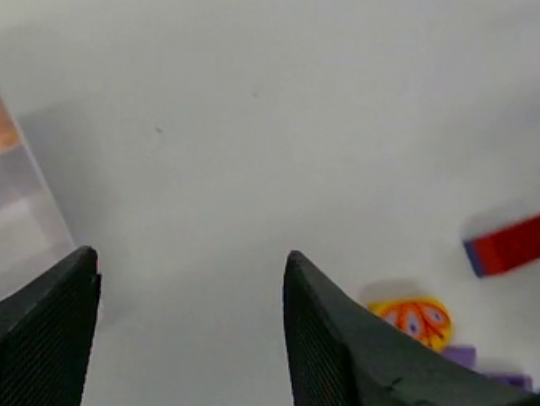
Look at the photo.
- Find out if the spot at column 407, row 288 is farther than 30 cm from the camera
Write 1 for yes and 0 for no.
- 1
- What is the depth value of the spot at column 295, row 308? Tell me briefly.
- That's 12.9 cm.
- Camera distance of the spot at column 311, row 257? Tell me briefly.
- About 46.7 cm.
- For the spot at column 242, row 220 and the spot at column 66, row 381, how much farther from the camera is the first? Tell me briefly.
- 33.5 cm.
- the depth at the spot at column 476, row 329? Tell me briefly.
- I'd say 50.0 cm.
